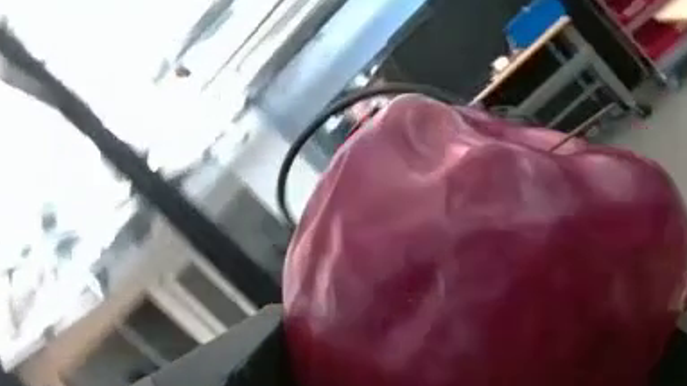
[request] depth from camera for the spot at pixel (564, 67)
Answer in m.
[reply] 4.13
[request] depth from camera for the spot at pixel (409, 284)
Answer in m.
[reply] 0.08
[request] depth from camera for the spot at pixel (628, 128)
Answer in m.
[reply] 4.19
[request] depth from camera for the spot at pixel (234, 35)
Answer in m.
[reply] 4.70
